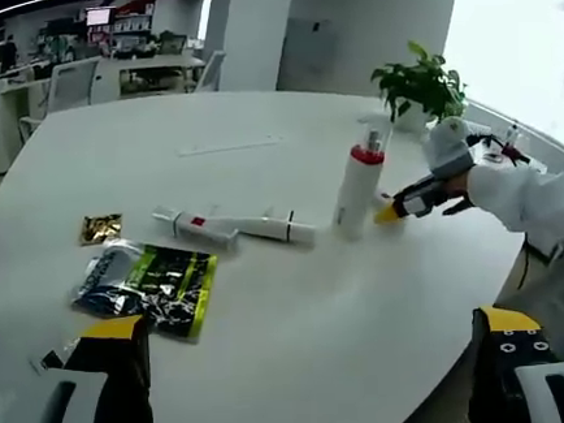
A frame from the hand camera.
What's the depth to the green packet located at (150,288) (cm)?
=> 27.0 centimeters
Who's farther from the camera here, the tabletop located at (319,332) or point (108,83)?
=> Point (108,83)
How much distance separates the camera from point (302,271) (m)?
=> 0.331 meters
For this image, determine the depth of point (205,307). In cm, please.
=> 27.0 centimeters
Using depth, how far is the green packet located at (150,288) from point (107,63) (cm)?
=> 284.9 centimeters
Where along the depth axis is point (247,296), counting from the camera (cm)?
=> 29.2 centimeters
